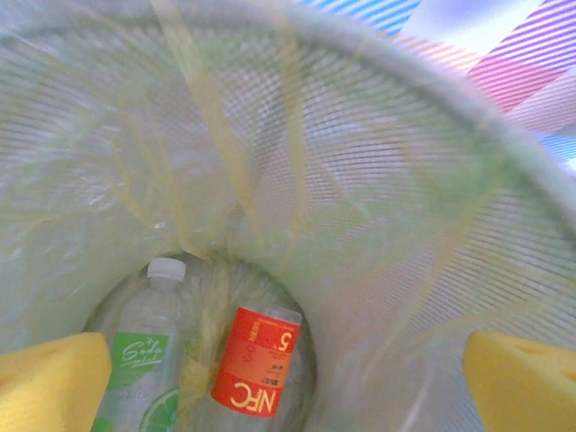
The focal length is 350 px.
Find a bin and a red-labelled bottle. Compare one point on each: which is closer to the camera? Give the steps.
Bin: at (405, 180), depth ~ 15.3 cm
Red-labelled bottle: at (256, 364), depth ~ 28.6 cm
Depths: 15.3 < 28.6
Closer to the camera: bin
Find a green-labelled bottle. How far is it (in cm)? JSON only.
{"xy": [144, 360], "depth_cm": 26.5}
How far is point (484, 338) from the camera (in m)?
0.084
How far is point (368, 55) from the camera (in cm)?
11.7
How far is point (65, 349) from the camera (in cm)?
7.8
